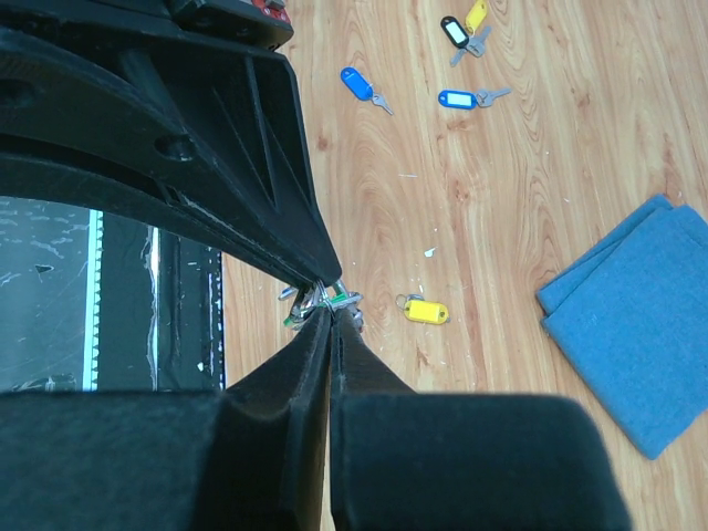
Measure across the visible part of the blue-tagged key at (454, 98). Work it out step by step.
Real size ≈ 4.9 cm
Edge pixels: (438, 97), (476, 101)
Size in pixels = √((476 - 438)² + (101 - 97)²) = 38 px
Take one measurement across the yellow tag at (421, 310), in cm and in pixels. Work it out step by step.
Real size ≈ 4.9 cm
Edge pixels: (404, 308), (448, 314)
Size in pixels = √((448 - 404)² + (314 - 308)²) = 44 px
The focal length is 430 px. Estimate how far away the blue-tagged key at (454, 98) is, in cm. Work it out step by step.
Depth = focal length · real size / size in pixels = 430 · 4.9 / 38 = 55.4 cm
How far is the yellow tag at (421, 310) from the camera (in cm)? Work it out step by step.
Depth = focal length · real size / size in pixels = 430 · 4.9 / 44 = 47.9 cm
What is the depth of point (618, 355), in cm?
47.5
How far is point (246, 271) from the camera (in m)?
0.452
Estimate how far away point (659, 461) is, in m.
0.470
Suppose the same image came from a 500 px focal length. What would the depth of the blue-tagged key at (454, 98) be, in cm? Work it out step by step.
Depth = focal length · real size / size in pixels = 500 · 4.9 / 38 = 64.5 cm
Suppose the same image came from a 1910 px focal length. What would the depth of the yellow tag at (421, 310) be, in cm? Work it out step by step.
Depth = focal length · real size / size in pixels = 1910 · 4.9 / 44 = 212.7 cm
